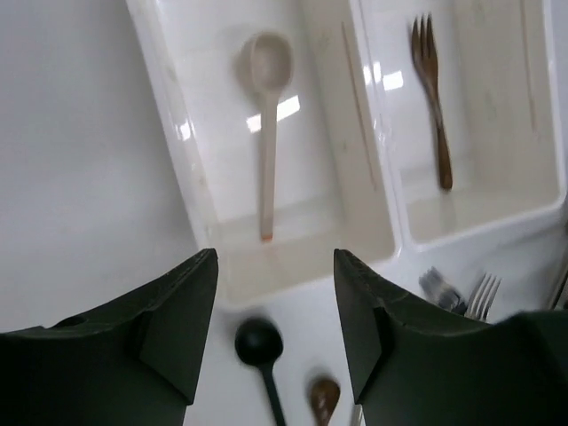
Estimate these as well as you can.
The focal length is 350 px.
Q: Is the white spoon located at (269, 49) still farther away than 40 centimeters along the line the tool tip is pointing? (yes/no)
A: No
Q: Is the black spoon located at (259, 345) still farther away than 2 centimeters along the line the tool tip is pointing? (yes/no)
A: Yes
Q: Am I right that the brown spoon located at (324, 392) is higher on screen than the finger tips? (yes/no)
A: No
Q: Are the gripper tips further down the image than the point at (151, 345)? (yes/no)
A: No
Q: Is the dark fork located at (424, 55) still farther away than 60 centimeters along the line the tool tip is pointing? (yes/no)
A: No
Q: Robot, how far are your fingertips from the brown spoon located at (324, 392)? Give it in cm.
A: 27.3 centimeters
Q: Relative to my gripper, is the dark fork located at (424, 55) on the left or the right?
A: Right
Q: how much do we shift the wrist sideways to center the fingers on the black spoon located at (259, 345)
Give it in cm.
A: Left by 2.0 centimeters
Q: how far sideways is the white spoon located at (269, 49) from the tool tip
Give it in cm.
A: Left by 0.8 centimeters
